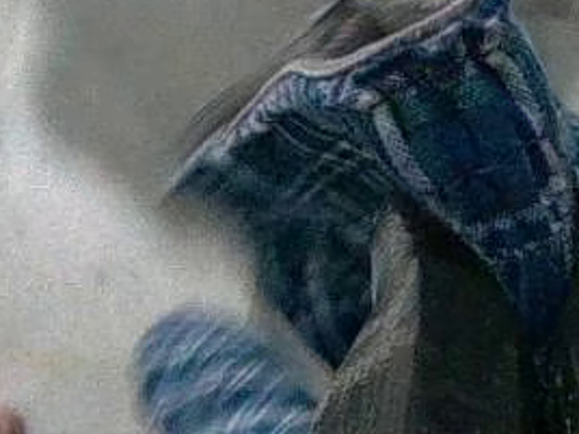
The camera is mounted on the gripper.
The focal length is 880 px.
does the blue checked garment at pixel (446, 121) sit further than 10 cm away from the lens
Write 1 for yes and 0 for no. 0
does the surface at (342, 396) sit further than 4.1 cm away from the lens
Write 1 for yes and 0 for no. 1
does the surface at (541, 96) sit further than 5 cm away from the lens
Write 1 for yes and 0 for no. 1
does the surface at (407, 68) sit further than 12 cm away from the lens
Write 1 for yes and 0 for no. 0
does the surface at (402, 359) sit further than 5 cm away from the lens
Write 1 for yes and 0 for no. 1
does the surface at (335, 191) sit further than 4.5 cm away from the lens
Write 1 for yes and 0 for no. 1
